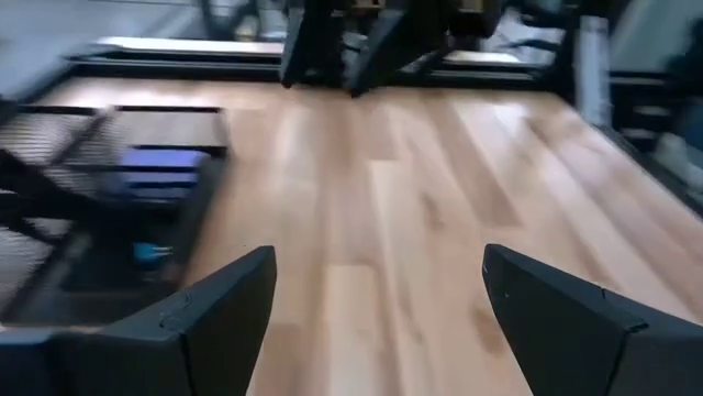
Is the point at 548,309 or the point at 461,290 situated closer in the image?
the point at 548,309

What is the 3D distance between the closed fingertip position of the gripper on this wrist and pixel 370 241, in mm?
187

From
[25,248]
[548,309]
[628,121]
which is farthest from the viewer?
[628,121]

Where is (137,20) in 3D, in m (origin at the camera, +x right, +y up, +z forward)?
(-2.115, 1.768, 3.445)

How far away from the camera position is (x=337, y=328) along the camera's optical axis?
0.774 ft

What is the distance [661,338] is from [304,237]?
258mm

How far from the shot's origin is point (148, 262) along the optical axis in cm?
25.7

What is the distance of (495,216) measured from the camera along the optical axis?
1.080ft

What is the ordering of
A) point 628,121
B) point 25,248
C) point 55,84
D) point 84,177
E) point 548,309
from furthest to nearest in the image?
1. point 628,121
2. point 55,84
3. point 84,177
4. point 25,248
5. point 548,309

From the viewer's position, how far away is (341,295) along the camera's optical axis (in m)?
0.255

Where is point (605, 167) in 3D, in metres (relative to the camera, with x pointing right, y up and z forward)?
(0.288, 0.038, 0.403)

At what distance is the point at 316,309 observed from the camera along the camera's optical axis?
0.246 metres

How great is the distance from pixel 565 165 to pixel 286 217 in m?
0.317

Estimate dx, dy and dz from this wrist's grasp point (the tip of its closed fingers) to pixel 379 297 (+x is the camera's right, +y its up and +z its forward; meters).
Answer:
(0.008, -0.050, 0.146)

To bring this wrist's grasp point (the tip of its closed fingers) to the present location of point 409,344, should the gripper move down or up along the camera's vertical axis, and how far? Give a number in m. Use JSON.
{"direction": "down", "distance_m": 0.074}

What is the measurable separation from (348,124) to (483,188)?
18.2 centimetres

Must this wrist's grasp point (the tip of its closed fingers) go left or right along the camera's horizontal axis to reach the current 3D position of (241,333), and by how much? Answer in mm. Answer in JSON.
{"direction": "left", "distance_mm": 35}

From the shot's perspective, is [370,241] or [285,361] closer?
[285,361]

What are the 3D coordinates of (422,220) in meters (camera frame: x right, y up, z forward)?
(0.061, -0.017, 0.318)

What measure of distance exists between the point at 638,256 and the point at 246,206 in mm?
343

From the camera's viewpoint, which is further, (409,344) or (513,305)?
(409,344)

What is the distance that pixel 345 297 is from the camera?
0.833 ft

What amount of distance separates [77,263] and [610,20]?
2.306 ft

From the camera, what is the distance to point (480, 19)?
232mm

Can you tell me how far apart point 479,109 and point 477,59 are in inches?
6.14

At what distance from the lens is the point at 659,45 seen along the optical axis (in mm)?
589

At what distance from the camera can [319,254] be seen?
283 millimetres
